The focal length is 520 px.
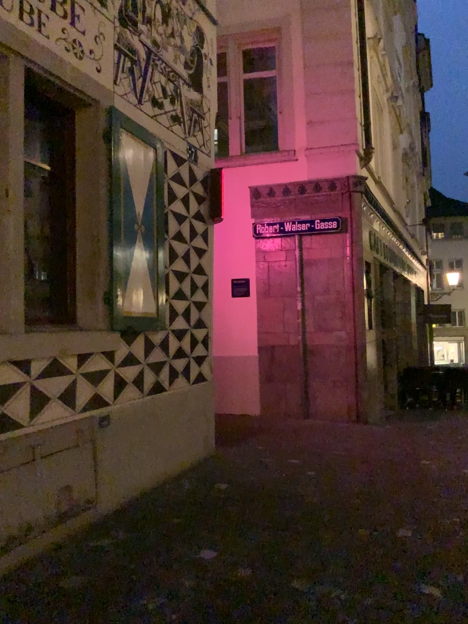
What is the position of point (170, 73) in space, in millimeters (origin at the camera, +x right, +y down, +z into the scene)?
(-558, -2075, 4621)

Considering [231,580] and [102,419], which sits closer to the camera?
[231,580]

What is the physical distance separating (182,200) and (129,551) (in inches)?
116

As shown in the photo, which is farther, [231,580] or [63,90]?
[63,90]

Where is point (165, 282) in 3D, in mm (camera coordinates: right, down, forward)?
(-570, -190, 4379)

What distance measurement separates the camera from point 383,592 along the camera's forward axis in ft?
8.32

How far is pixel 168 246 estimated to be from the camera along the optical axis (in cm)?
443

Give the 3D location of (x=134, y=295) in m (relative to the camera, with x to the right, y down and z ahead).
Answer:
(-0.75, -0.08, 3.91)

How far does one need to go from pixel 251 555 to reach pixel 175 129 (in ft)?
11.5

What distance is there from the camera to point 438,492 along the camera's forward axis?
3.93 meters

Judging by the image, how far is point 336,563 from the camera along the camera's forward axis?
9.25ft

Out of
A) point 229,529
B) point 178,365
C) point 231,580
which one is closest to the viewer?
point 231,580

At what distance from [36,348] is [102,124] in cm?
171

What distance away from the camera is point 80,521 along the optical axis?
3.29 metres

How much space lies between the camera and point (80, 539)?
3.12 meters

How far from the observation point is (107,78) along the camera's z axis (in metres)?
3.71

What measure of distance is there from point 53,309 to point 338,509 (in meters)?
2.49

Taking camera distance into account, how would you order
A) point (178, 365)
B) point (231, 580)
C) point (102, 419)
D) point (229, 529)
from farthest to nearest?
point (178, 365) → point (102, 419) → point (229, 529) → point (231, 580)

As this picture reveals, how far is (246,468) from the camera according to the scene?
462 cm

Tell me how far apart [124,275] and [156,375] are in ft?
3.05

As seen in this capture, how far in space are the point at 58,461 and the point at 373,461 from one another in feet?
9.62

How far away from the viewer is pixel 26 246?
3061 millimetres
